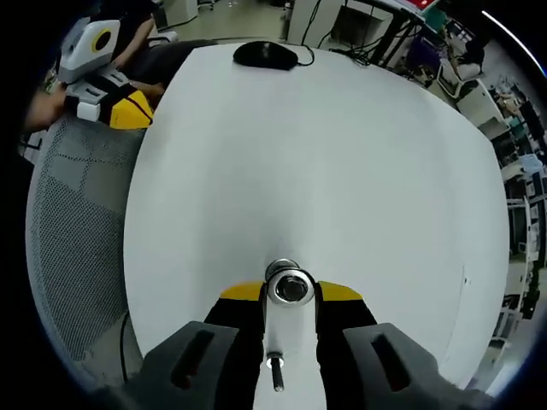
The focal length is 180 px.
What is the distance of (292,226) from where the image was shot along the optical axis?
0.636 feet

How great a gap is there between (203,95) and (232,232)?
0.697 ft

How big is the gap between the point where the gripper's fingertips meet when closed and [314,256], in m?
0.066

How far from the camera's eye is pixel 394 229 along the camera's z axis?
20.8cm

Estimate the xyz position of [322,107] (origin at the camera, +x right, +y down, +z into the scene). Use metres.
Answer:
(0.056, -0.144, 0.236)

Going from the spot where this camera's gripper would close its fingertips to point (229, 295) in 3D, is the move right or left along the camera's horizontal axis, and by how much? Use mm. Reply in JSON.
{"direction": "left", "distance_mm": 41}

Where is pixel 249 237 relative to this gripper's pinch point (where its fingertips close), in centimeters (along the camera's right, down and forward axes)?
(-4.8, -2.1, 5.9)

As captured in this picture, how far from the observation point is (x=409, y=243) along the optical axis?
20.7cm

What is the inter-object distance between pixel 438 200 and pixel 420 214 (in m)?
0.067

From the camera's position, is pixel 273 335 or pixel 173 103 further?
pixel 173 103

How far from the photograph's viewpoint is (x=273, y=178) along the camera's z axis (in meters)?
0.203

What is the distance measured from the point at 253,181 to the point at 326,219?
93 millimetres

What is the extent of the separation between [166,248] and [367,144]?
0.968ft

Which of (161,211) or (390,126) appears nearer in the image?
(161,211)

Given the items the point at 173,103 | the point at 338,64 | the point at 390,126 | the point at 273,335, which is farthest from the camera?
the point at 338,64

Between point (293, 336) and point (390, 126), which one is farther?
point (390, 126)

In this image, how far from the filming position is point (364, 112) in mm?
246

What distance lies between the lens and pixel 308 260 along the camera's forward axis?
18.8 cm

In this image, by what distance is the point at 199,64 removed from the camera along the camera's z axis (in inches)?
9.35

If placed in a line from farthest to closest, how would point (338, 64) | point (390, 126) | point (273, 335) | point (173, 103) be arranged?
point (338, 64), point (390, 126), point (173, 103), point (273, 335)

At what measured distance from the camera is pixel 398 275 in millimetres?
196

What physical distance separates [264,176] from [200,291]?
15.0cm

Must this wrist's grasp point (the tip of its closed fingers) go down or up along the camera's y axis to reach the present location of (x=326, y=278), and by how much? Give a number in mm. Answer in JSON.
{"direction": "down", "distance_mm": 28}

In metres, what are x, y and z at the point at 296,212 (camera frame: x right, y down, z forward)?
(0.013, 0.009, 0.198)

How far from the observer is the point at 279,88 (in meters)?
0.236

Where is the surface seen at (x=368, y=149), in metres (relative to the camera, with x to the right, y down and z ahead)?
(0.119, -0.077, 0.229)

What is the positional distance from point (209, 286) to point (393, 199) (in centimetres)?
25.5
